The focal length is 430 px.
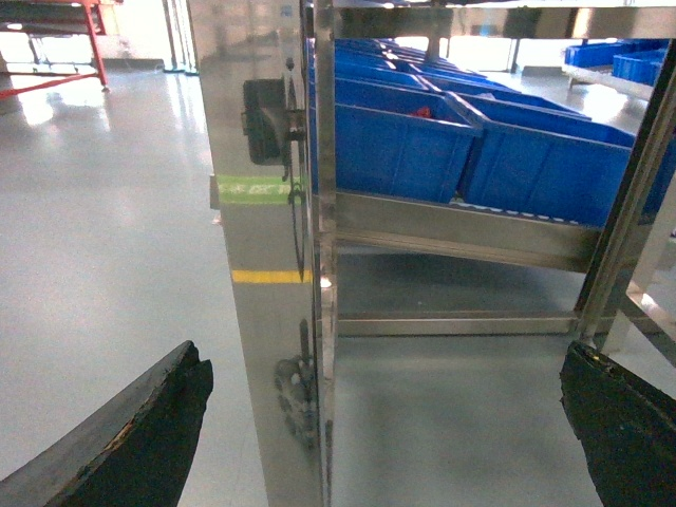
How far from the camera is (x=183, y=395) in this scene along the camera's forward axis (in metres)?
0.087

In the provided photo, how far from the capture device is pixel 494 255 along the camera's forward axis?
89.4 cm

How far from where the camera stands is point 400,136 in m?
0.806

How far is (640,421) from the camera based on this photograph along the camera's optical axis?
77mm

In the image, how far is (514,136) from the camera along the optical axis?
81.5 centimetres

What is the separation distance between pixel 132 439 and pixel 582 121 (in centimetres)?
130.7

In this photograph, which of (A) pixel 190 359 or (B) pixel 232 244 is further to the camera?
(B) pixel 232 244

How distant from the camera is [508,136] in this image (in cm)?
81.4

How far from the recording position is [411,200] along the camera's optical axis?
837mm

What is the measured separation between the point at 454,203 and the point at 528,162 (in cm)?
16.3

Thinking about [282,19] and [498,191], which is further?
[498,191]

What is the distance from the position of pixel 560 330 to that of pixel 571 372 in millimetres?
962

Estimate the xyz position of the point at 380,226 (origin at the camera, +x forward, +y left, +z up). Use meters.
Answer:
(0.854, -0.071, 0.074)

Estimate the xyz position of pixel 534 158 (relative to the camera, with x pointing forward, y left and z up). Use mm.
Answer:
(844, -378, 208)

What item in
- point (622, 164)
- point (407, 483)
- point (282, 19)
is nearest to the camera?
point (282, 19)

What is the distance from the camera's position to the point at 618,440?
0.269ft

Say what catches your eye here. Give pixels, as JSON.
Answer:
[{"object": "steel rack post", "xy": [269, 264]}]

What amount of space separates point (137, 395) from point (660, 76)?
900 mm
